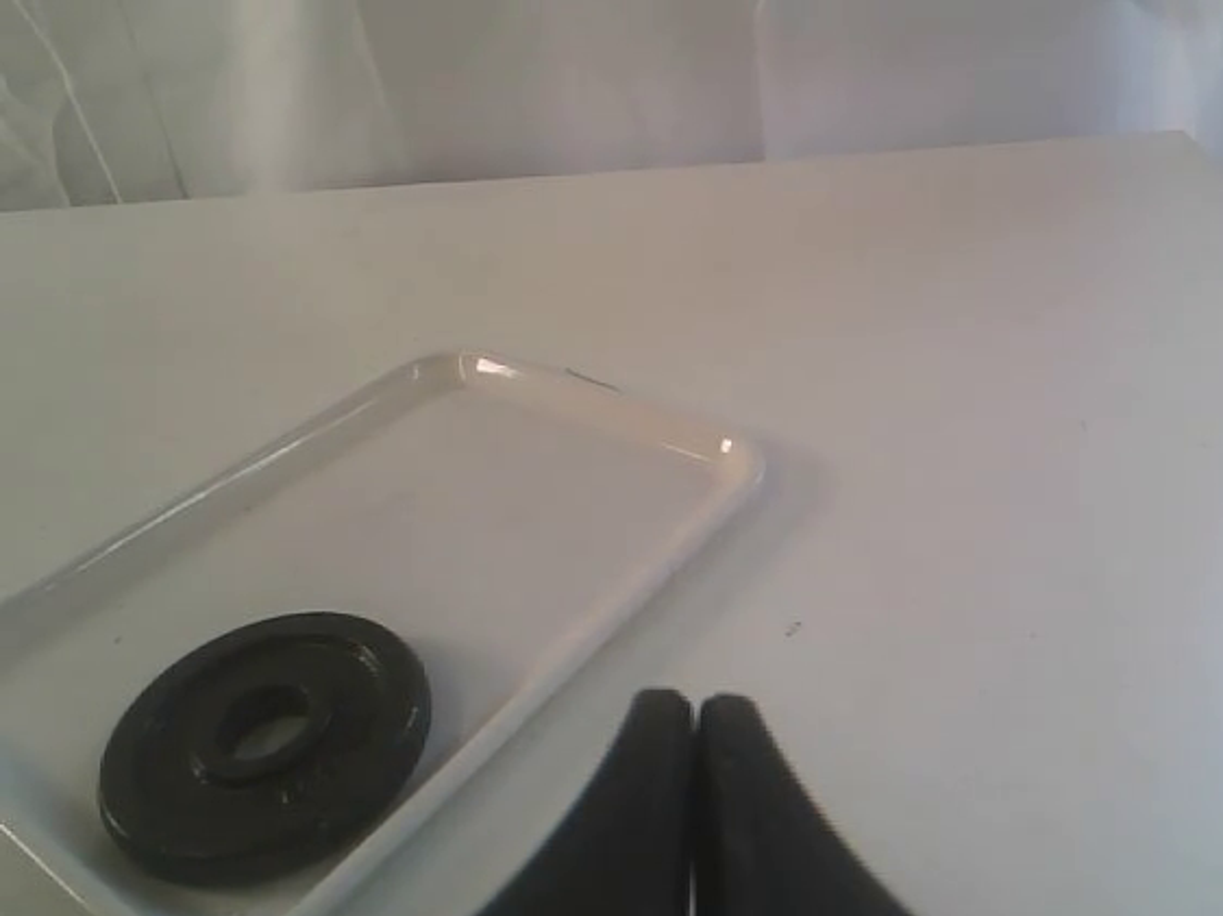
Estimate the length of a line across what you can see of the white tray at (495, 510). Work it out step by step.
True span ≈ 28.8 cm
Edge pixels: (51, 874), (554, 371)
Span in pixels = sqrt((554 - 51)^2 + (874 - 371)^2) = 711 px
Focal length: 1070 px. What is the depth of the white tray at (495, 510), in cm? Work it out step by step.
Depth = focal length * true span / span in pixels = 1070 * 28.8 / 711 = 43.3 cm
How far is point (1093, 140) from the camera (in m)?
0.699
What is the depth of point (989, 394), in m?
0.473
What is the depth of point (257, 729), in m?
0.343
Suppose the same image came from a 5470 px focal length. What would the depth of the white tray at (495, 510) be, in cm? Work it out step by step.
Depth = focal length * true span / span in pixels = 5470 * 28.8 / 711 = 221.6 cm
